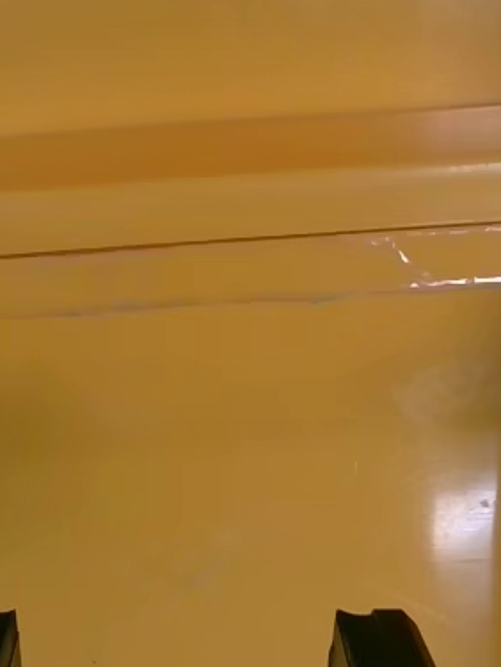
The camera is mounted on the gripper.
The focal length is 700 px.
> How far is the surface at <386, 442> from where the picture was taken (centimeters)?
That's 26.7 cm.
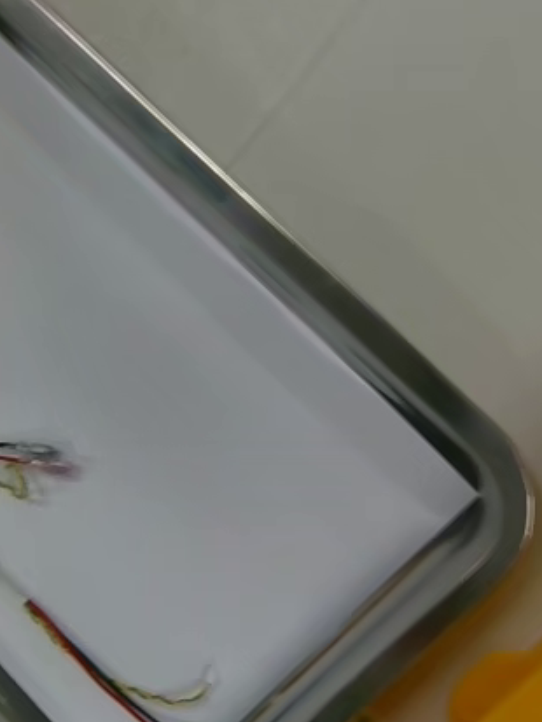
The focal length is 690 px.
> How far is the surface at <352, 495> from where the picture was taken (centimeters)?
That's 27.2 cm.
